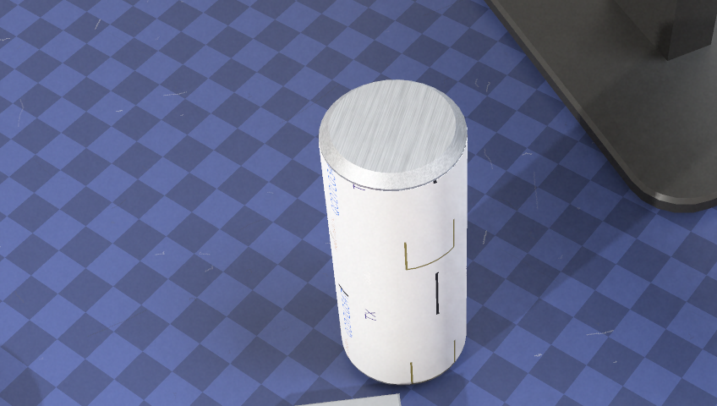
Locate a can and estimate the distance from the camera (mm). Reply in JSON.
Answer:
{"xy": [397, 227], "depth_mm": 491}

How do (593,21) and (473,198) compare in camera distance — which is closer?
(473,198)

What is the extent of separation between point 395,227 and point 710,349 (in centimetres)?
17.0

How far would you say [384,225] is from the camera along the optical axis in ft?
1.61

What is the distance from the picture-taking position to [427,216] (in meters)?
0.49

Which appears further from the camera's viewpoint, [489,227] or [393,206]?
[489,227]

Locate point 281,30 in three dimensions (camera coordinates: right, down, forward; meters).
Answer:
(-0.040, -0.090, 0.718)

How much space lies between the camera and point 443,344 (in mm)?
558

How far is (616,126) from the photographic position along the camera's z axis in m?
0.65

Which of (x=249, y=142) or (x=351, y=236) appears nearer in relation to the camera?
(x=351, y=236)

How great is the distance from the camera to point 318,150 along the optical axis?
0.66 meters

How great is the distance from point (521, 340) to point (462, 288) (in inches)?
2.22

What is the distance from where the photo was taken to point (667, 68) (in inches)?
26.42

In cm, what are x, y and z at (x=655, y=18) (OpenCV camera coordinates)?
(14.4, -9.0, 67.0)

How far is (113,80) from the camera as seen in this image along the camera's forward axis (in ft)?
2.30

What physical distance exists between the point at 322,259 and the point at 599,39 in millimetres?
185

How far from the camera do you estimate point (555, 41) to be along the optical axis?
0.69 metres
